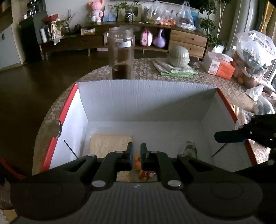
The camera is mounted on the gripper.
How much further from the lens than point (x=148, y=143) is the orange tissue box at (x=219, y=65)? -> About 186 millimetres further away.
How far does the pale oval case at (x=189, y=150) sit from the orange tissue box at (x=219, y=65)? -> Estimated: 431 millimetres.
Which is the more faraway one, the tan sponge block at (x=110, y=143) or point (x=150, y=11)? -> I'd go with point (x=150, y=11).
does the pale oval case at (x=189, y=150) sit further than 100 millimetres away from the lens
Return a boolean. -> true
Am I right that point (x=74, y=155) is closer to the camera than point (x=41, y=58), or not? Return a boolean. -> true
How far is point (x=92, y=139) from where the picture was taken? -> About 229 millimetres.
